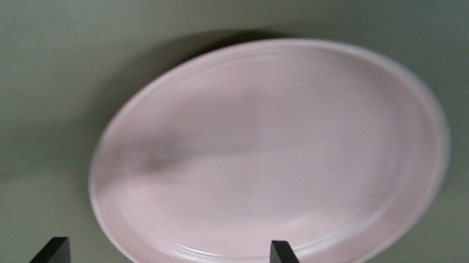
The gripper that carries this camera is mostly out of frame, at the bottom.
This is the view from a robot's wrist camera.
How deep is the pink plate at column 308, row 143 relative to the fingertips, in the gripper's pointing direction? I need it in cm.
Approximately 4.6 centimetres
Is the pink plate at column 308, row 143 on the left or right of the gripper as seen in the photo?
Right
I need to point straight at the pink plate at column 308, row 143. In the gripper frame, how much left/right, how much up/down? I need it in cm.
Right by 8.1 centimetres, up by 5.0 centimetres
